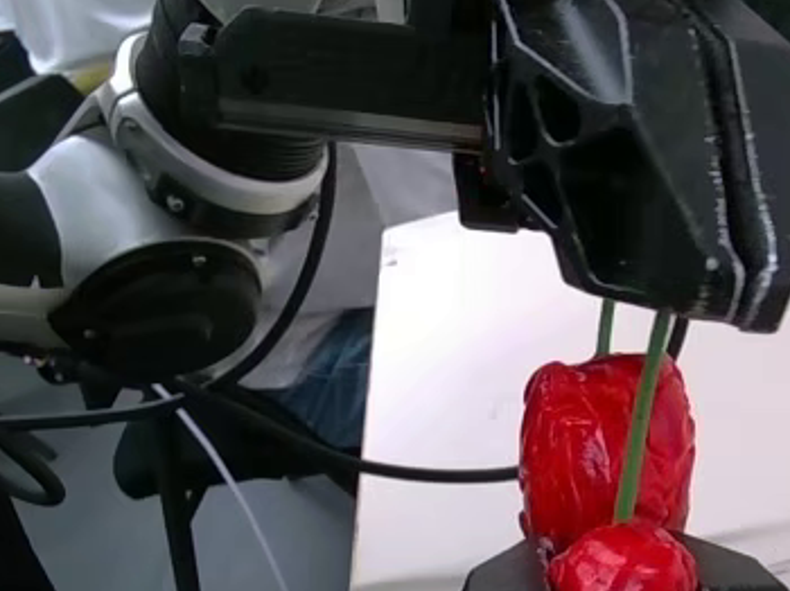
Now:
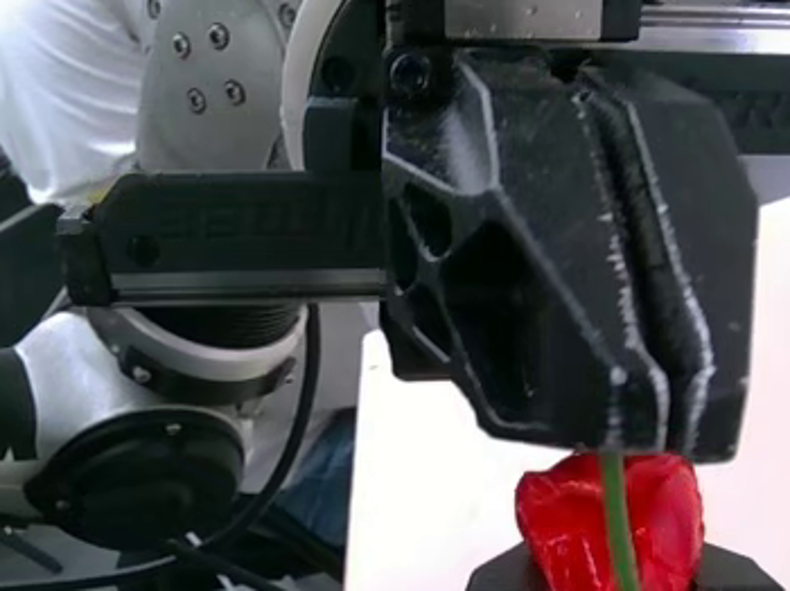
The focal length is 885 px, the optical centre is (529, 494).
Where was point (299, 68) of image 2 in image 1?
out of view
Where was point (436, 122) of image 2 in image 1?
moved
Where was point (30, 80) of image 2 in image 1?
out of view
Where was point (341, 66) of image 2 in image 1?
out of view
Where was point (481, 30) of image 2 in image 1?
out of view
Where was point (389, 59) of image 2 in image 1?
moved
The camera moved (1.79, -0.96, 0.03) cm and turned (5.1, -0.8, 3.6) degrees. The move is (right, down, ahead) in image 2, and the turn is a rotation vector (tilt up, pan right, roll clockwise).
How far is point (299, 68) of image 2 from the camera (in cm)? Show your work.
In image 1: out of view, so can't triangulate
Estimated depth ≈ 13.3 cm
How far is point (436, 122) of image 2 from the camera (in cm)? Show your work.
In image 1: it moved, so can't triangulate
Estimated depth ≈ 8.9 cm
